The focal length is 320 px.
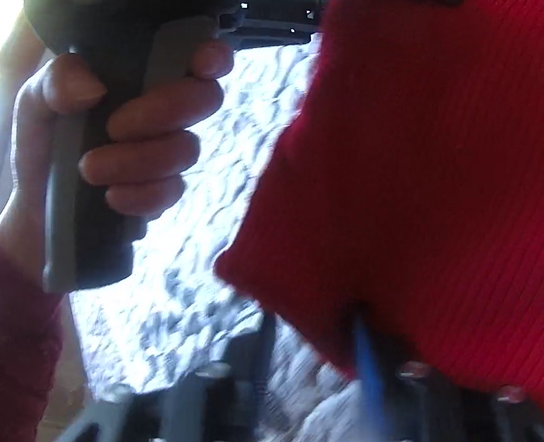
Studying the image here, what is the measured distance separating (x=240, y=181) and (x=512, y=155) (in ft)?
0.580

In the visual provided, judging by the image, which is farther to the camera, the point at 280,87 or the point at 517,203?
the point at 280,87

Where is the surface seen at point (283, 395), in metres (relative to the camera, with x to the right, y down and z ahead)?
(0.004, 0.090, 0.151)

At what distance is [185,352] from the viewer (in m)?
0.218

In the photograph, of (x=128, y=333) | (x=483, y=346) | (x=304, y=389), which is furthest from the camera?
(x=128, y=333)

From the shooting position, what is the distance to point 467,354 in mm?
86

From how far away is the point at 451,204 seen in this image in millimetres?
100

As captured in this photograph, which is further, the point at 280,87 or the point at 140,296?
the point at 140,296

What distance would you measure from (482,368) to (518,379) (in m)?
0.014

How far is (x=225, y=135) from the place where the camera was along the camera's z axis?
10.40 inches

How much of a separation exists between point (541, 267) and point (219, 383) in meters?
0.099

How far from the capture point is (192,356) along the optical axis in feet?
0.693

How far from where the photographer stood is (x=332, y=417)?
0.419 feet

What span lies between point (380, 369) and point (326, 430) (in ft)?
0.271

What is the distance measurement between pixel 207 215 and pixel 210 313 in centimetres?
7.5

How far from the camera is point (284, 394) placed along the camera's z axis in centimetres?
15.1

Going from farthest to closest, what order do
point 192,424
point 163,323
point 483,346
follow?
1. point 163,323
2. point 483,346
3. point 192,424

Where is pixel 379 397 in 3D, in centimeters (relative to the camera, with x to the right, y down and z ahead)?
(2.3, 4.0, 6.2)

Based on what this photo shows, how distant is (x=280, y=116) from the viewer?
0.718 ft

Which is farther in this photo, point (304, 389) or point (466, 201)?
point (304, 389)

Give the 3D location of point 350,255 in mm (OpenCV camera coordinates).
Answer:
(31, 14, 127)

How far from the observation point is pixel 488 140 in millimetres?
91

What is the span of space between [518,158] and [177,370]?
9.66 inches
